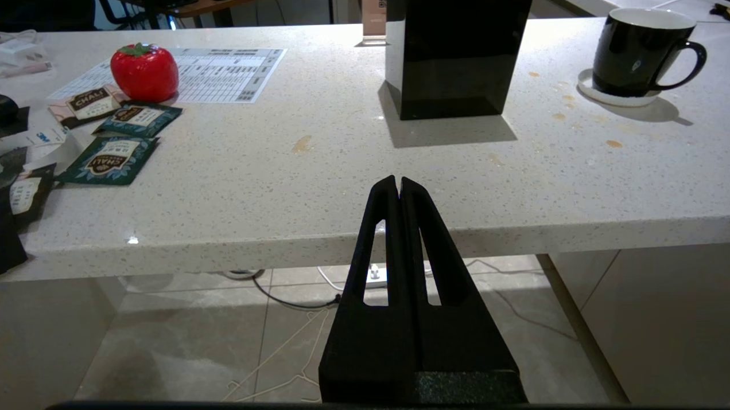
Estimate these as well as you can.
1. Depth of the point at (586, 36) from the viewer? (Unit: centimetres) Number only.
71.1
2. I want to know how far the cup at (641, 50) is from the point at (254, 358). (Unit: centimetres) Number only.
117.7
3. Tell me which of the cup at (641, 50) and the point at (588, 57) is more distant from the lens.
point at (588, 57)
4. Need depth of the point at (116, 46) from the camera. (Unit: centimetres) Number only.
68.8
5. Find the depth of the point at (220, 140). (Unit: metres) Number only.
0.439
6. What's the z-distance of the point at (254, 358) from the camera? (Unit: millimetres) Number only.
1141
